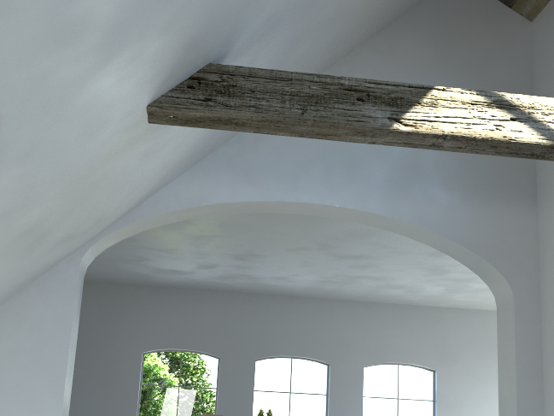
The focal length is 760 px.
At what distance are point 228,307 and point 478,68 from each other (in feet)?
17.7

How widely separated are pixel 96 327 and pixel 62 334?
522 centimetres

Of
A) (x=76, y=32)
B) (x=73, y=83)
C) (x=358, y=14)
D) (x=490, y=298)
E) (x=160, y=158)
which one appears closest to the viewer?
(x=76, y=32)

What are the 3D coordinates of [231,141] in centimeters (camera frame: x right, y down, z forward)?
(-27, -40, 460)

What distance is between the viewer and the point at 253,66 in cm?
379

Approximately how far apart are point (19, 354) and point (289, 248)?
3399mm

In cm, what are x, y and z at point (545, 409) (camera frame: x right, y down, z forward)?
(157, 117, 436)

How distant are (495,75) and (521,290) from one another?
4.61 ft

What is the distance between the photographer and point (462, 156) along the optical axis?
4.76 meters

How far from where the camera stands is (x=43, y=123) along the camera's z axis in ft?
8.95

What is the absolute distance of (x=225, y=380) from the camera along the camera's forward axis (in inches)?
364

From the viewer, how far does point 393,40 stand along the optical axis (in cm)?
493

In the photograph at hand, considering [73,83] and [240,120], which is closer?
[73,83]

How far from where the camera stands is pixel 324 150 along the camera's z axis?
466 cm

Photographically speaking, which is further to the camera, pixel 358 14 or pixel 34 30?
pixel 358 14

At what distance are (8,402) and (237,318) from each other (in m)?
5.53

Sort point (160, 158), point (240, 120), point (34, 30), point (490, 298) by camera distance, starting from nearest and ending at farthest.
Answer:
1. point (34, 30)
2. point (240, 120)
3. point (160, 158)
4. point (490, 298)

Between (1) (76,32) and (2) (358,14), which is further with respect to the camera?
(2) (358,14)

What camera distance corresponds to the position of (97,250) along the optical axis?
4478 millimetres

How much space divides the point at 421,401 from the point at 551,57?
5906 mm

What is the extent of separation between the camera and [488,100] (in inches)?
136

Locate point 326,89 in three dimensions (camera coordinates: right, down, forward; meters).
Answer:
(0.22, -0.52, 3.38)

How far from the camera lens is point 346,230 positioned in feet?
20.9
